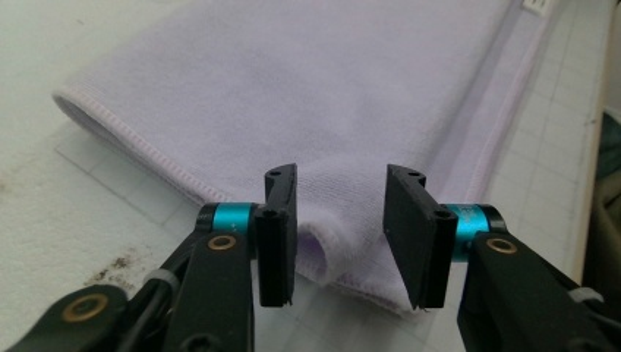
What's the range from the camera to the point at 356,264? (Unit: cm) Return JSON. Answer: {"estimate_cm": 11.5}
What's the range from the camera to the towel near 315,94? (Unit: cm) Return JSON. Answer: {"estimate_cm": 17.6}
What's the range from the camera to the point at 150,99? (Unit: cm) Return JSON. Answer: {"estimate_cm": 15.6}
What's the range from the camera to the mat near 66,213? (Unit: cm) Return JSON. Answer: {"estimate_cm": 13.8}
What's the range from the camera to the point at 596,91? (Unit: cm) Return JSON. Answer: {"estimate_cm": 21.1}
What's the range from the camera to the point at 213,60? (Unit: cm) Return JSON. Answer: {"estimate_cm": 17.7}
